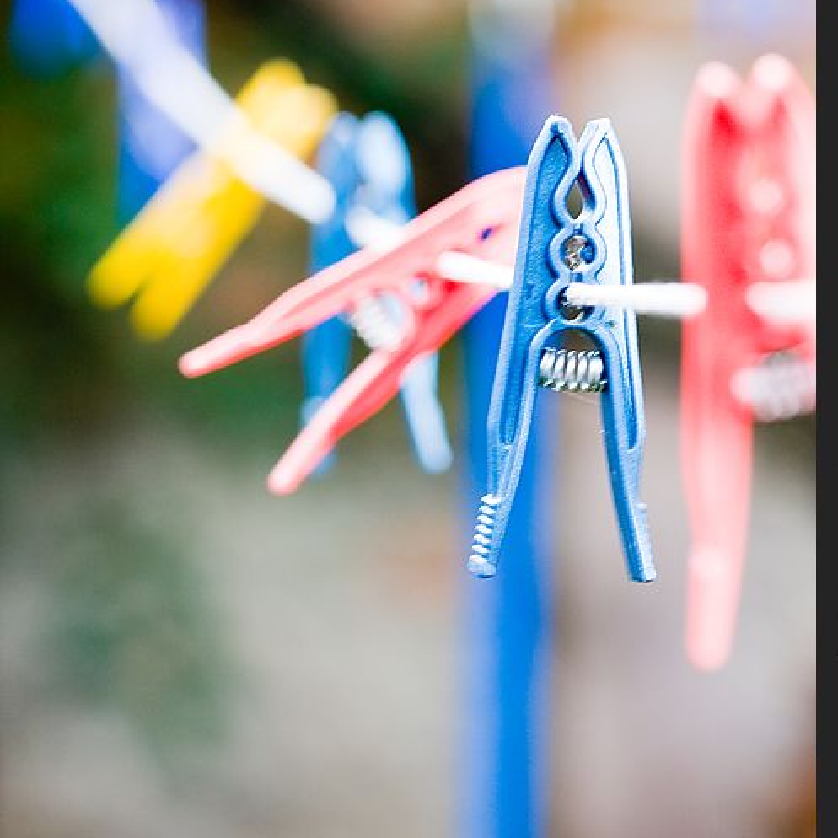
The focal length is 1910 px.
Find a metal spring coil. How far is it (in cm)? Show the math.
Location: (572, 370)
Endpoints: (538, 368), (602, 373)
Span in pixels = sqrt((602 - 538)**2 + (373 - 368)**2) = 64 px
True span ~ 1.0 cm
Distance from the camera = focal length * true span / span in pixels = 1910 * 1.0 / 64 = 29.8 cm
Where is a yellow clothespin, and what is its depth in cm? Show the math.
Location: (206, 206)
Endpoints: (132, 324), (304, 81)
Span in pixels = sqrt((304 - 132)**2 + (324 - 81)**2) = 298 px
True span ~ 7.2 cm
Distance from the camera = focal length * true span / span in pixels = 1910 * 7.2 / 298 = 46.1 cm
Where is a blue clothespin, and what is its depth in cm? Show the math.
Location: (550, 317)
Endpoints: (493, 574), (567, 122)
Span in pixels = sqrt((567 - 493)**2 + (574 - 122)**2) = 458 px
True span ~ 7.3 cm
Distance from the camera = focal length * true span / span in pixels = 1910 * 7.3 / 458 = 30.4 cm
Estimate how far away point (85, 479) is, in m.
0.485
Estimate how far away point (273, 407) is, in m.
0.485
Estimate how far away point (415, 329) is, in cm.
35.6
